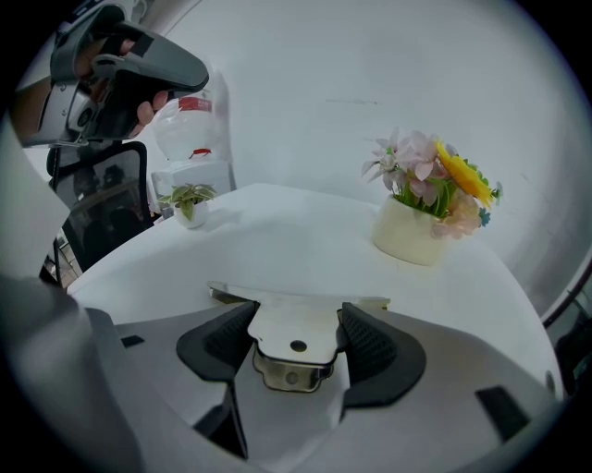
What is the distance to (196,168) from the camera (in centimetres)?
45.4

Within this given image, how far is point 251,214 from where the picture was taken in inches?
10.95

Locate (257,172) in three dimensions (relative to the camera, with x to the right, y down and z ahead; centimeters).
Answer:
(-17.5, -27.6, 56.7)

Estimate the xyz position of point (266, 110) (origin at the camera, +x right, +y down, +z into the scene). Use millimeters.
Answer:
(-117, -477, 421)

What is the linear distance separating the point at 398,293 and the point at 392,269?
0.041 m

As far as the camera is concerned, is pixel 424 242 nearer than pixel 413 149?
No

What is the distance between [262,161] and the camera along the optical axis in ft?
1.750

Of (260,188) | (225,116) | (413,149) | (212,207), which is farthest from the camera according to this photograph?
(225,116)

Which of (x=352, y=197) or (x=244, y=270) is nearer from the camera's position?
(x=244, y=270)

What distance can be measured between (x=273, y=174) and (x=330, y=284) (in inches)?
20.37

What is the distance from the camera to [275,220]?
262mm

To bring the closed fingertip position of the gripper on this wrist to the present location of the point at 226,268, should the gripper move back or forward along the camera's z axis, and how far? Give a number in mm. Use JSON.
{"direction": "forward", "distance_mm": 48}

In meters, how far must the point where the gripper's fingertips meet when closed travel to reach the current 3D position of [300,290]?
0.034

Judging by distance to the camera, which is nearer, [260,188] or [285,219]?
[285,219]

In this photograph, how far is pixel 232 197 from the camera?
36.6cm

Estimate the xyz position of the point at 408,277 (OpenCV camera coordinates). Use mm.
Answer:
(148, 56, 154)

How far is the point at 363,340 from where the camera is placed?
0.197ft

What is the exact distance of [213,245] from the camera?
0.615ft

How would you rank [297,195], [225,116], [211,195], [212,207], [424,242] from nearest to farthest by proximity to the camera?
[424,242], [211,195], [212,207], [297,195], [225,116]

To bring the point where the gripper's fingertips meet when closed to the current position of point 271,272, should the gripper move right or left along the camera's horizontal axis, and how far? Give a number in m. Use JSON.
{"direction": "left", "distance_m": 0.023}

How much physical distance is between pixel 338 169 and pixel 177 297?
0.509 m

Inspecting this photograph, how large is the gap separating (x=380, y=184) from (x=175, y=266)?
0.543m

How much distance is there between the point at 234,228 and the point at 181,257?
0.315 ft

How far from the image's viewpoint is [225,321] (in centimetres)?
6.2

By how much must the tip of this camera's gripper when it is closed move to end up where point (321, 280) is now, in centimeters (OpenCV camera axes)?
(3.3, -0.3, 4.4)

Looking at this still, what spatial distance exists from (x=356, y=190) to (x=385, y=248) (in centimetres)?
31.5

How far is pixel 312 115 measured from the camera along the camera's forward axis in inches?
15.01
